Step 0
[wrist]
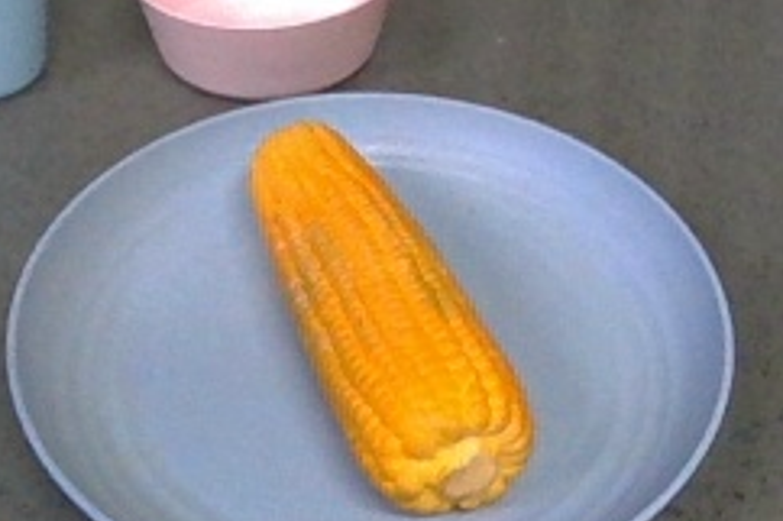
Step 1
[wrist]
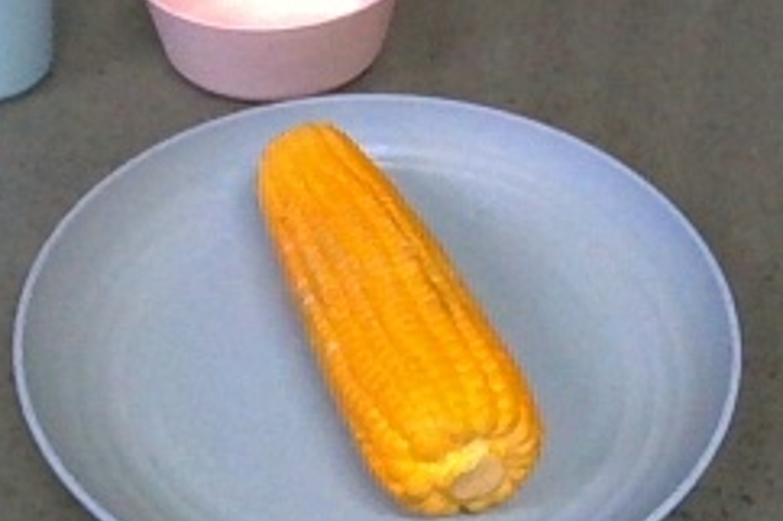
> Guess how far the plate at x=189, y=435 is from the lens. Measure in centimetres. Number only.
38.8
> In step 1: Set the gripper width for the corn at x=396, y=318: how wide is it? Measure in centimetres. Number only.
4.9
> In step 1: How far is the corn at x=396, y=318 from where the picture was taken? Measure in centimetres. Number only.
37.0
